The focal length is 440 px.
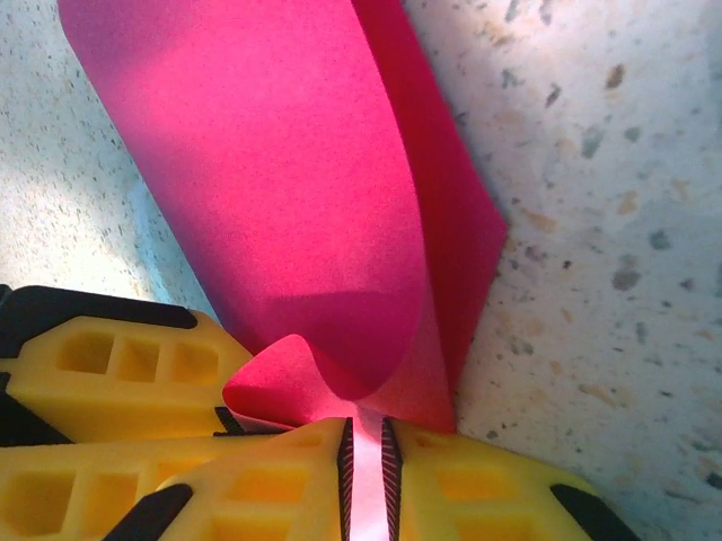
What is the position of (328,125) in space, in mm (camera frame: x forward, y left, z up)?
(75, 6, 25)

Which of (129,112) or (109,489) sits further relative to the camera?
(129,112)

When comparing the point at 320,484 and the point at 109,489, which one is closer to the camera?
the point at 320,484

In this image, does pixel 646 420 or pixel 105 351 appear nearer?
pixel 646 420

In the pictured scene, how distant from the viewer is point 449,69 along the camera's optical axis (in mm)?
60

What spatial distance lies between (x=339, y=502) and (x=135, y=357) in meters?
0.064

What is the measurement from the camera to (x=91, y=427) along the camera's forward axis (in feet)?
0.321

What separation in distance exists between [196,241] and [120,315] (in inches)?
1.07

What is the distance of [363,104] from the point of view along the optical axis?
0.069m

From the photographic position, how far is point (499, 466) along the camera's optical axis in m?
0.067

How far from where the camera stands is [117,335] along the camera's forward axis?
0.100 metres

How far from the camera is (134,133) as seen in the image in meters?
0.119

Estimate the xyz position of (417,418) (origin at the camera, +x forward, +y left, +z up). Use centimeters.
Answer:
(8.4, -1.1, -2.7)

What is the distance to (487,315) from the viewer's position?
0.224ft

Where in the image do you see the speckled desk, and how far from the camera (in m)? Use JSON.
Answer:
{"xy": [621, 227], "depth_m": 0.052}

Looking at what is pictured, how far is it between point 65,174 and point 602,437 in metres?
0.217

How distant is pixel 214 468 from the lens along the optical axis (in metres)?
0.067

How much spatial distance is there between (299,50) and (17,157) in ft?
0.793
